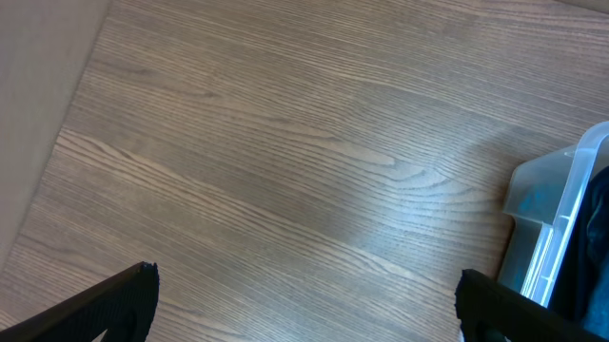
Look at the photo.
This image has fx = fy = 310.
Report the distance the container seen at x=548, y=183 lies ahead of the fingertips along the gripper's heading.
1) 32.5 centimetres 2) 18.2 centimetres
2
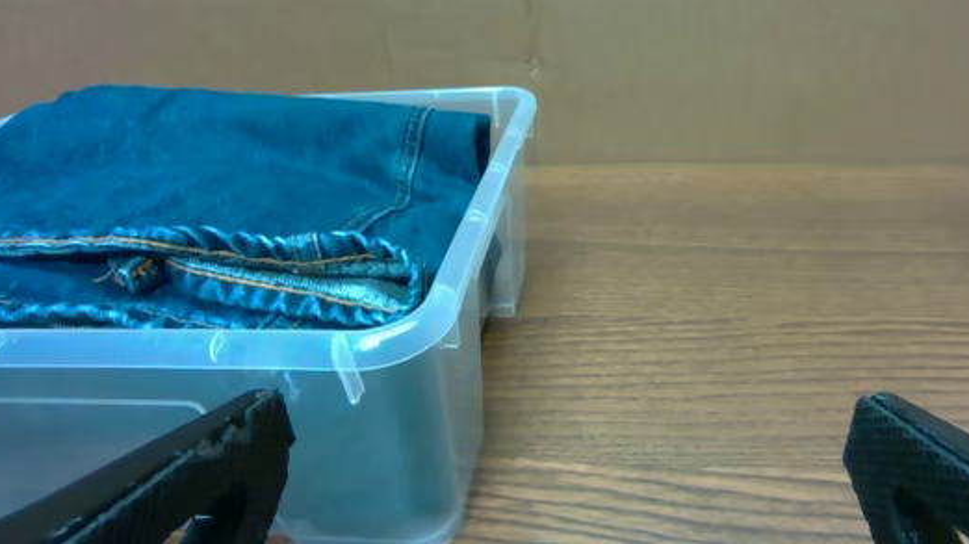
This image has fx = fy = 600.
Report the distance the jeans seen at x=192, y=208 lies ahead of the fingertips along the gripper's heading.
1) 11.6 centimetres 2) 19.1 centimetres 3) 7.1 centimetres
2
